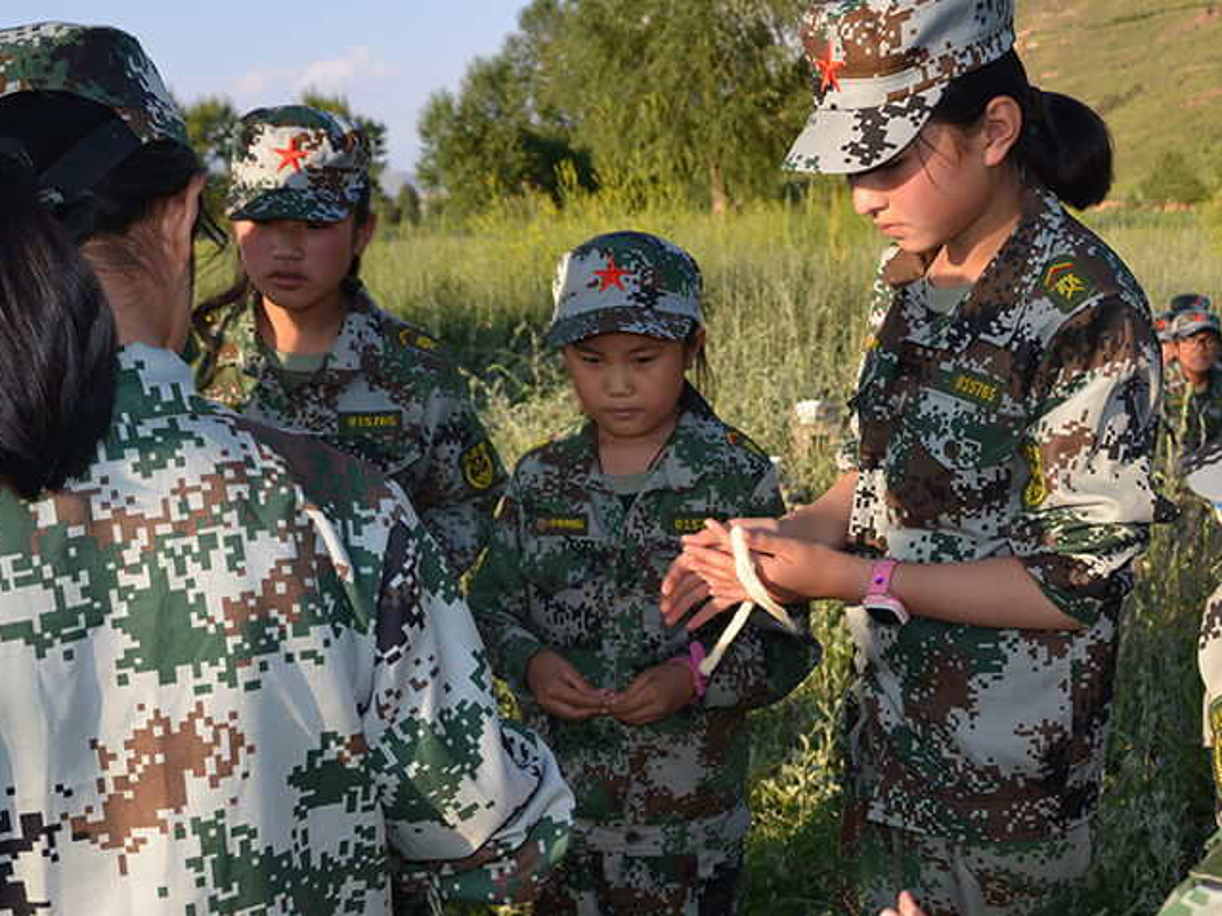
- Measure the straight-line distance from the camouflage jacket at x=1003, y=488 to the child in uniform at x=343, y=358. Use m.
- 1.01 m
- Using depth, how far is the spot at pixel x=1016, y=679 from the spot at pixel x=907, y=129? Use m.
- 0.52 m
- Tell which is farther away: the child in uniform at x=343, y=358 or the camouflage jacket at x=1003, y=488.
- The child in uniform
- Find the distance between the spot at pixel x=712, y=907 and the camera. Use m.
- 1.85 m
- Is the spot at pixel x=586, y=467 nearer to the point the photo was taken from than the spot at pixel x=1016, y=679? (Y/N)
- N
- Camera distance of the spot at pixel x=907, y=129? Use m.
- 1.42 m
